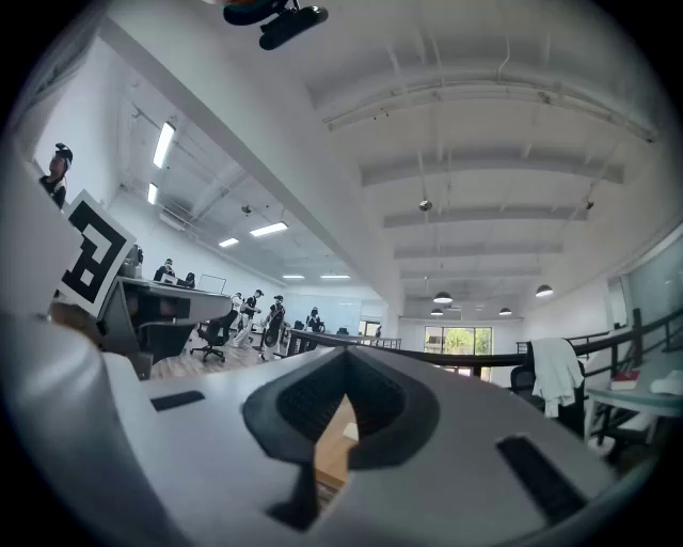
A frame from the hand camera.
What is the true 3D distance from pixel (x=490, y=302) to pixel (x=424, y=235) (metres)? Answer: 4.232 metres
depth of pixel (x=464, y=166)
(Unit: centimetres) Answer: 187.4 centimetres
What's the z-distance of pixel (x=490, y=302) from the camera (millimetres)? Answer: 4893 millimetres
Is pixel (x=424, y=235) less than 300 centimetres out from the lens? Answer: No
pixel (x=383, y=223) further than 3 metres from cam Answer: Yes
